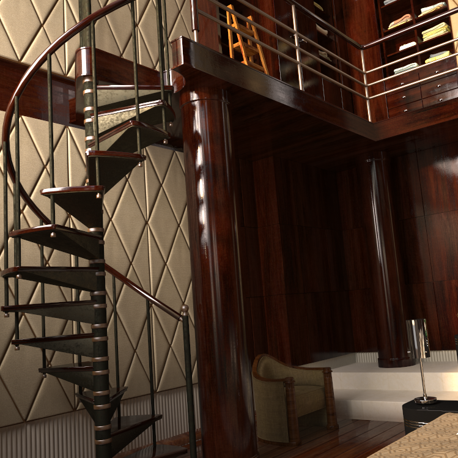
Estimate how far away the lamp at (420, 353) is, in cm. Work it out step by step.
Opposite edges: (415, 319), (426, 404)
Physical size ≈ 41.4 cm
Size in the image = sqrt((426 - 415)^2 + (404 - 319)^2) = 86 px
Focal length ≈ 540 px
Depth = focal length * physical size / size in the image = 540 * 41.4 / 86 = 260.0 cm
